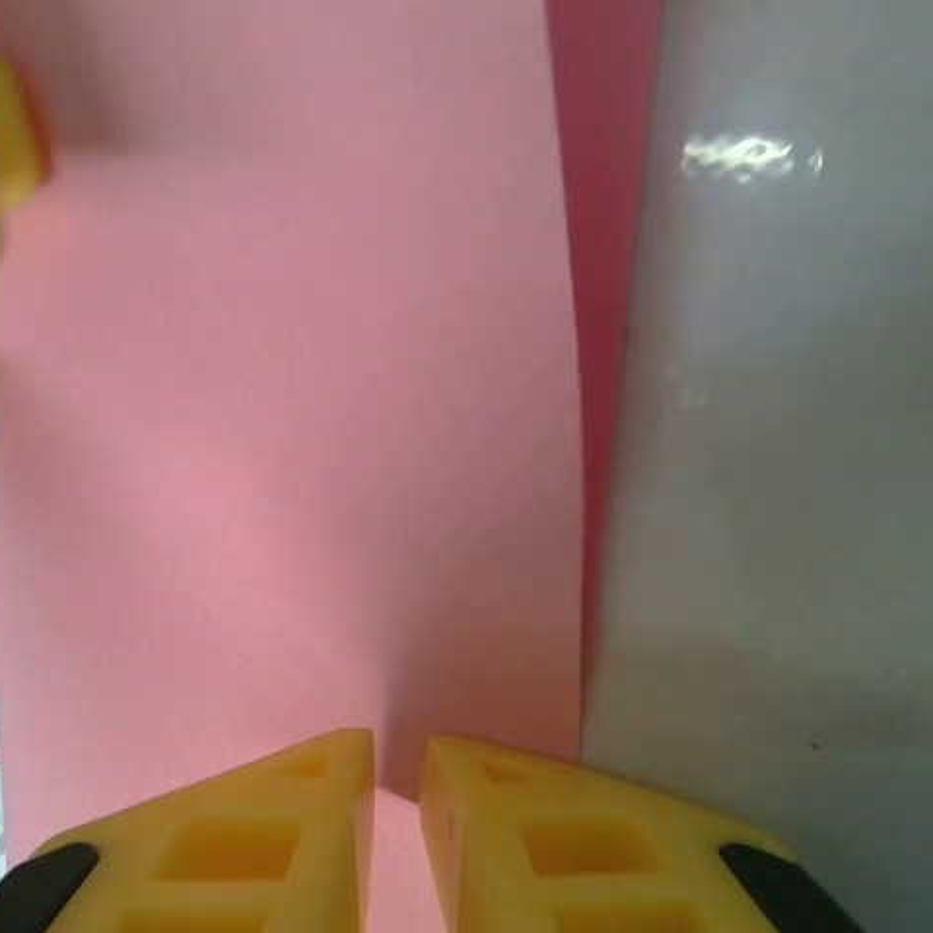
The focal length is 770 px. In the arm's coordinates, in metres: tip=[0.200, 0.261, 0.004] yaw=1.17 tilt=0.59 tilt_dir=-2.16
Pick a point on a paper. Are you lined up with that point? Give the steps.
Paper: at (276, 335)
Spot straight below the gripper: (414, 763)
Gap right in the image ≈ -0.015 m
Gap up in the image ≈ 0.051 m
Image right, in the arm's axes = (cos(yaw), sin(yaw)) = (cos(1.17), sin(1.17)) = (0.390, 0.921)
Image up, in the arm's axes = (-sin(yaw), cos(yaw)) = (-0.921, 0.390)
Move = gap right × image right + gap up × image up = -0.015 × (0.390, 0.921) + 0.051 × (-0.921, 0.390) = (-0.053, 0.006) m
New position = tip + move = (0.200, 0.261) + (-0.053, 0.006) = (0.147, 0.267) m
Length of the move = √((-0.053)² + 0.006²) = 0.053 m
Lined up (within 0.02 m)? 0.053 ≥ 0.02, so no
